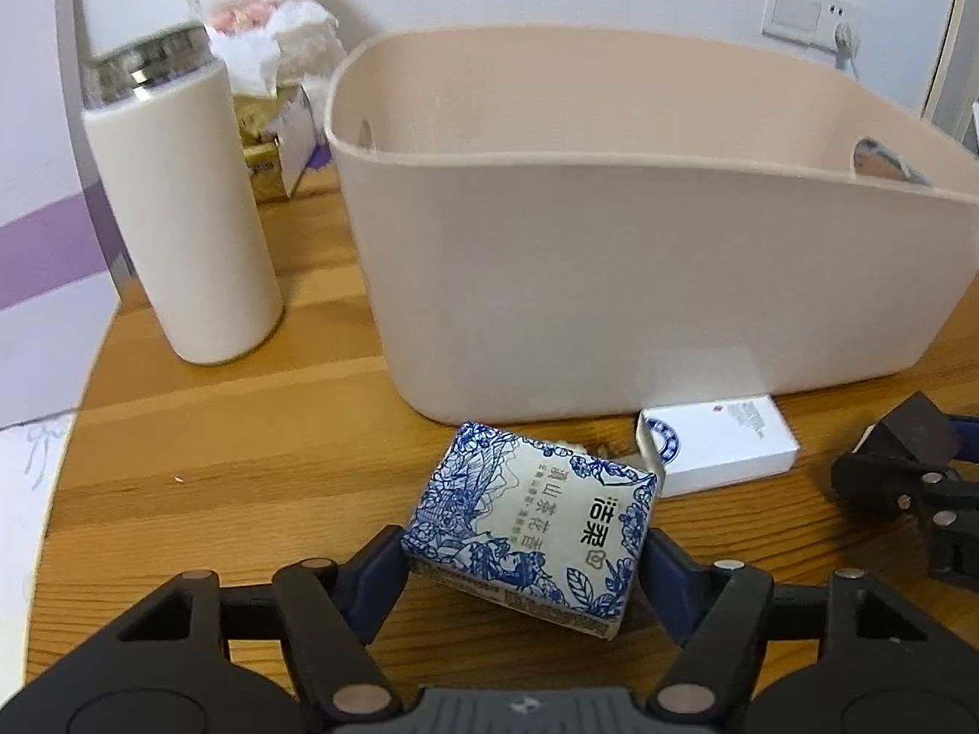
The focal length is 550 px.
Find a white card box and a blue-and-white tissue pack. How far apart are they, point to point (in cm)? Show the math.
White card box: pixel (717, 442), depth ≈ 19.9 cm
Blue-and-white tissue pack: pixel (532, 516), depth ≈ 14.0 cm
Difference across the image ≈ 7.2 cm
Depth difference = 19.9 - 14.0 = 5.9 cm
Total distance = sqrt(difference across the image^2 + depth difference^2) = sqrt(7.2^2 + 5.9^2) = 9.3 cm
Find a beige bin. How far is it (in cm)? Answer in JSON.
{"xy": [643, 279], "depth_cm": 15.7}
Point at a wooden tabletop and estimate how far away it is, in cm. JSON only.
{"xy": [229, 456], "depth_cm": 20.3}
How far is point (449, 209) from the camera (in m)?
0.131
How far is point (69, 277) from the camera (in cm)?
41.6
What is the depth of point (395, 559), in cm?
13.0
